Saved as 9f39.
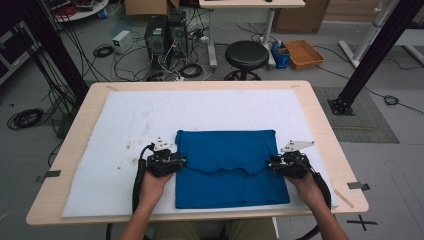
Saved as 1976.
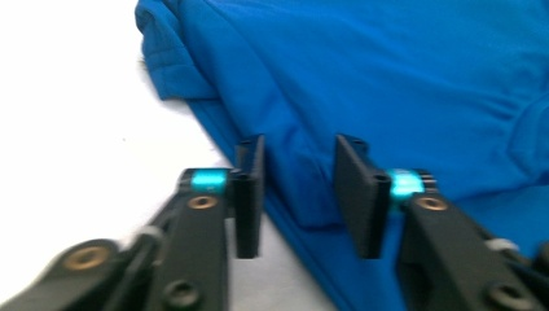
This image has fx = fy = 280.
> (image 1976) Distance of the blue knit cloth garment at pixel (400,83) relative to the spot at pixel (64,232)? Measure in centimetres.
19 centimeters
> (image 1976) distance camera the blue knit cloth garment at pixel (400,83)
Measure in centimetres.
18 centimeters
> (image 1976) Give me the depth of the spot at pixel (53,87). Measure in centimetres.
12 centimeters
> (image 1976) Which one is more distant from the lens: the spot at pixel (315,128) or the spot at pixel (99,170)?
The spot at pixel (315,128)
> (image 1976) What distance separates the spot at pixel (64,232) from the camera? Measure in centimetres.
9 centimeters
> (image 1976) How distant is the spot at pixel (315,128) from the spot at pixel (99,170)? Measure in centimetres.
10 centimeters
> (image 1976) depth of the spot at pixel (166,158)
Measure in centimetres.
11 centimeters
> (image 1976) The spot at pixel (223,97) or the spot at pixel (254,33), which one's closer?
The spot at pixel (223,97)
